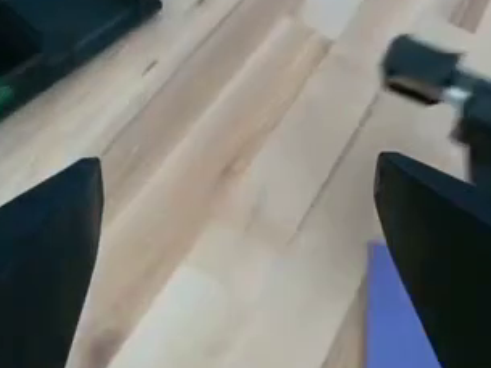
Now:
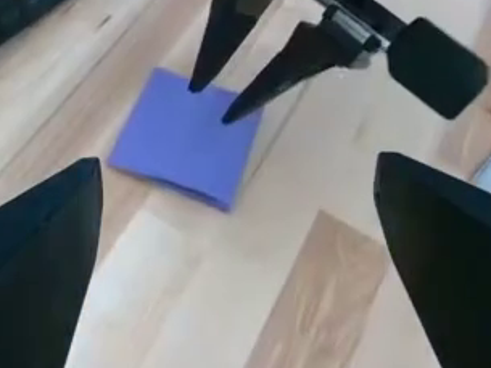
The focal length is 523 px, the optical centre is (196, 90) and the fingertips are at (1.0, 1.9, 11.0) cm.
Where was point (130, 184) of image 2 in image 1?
[175, 236]
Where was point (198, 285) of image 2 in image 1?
[243, 346]
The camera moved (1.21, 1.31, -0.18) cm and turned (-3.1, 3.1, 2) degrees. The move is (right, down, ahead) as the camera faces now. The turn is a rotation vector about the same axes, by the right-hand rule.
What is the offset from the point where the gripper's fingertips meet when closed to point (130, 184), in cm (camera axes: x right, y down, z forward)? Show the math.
Same point in image 1: (175, 236)
Lens distortion: small
With the camera's turn undone = (175, 236) rotated by (3.1, -3.1, -2) degrees = (152, 207)
Shift in y = 207 - 184 = 23 px
Pixels from centre = 207 - 90 = 117 px
Depth = (focal length · move down - pixels from centre · move ahead) / shift = (523 · 1.31 - 117 · (-0.18)) / 23 = (685.13 - (-21.06)) / 23 = 706.19 / 23 = 30.7 cm
Right of the camera = (x - centre x) · depth / focal length = (130 - 196) · 30.7 / 523 = -3.9 cm
Down from the camera = (y - centre y) · depth / focal length = (184 - 90) · 30.7 / 523 = 5.5 cm
Offset = (right, down, depth) - fingertips = (-3.9, 5.5, 30.7) - (1.0, 1.9, 11.0) = (-4.9, 3.6, 19.7) cm
Between the fingers? no
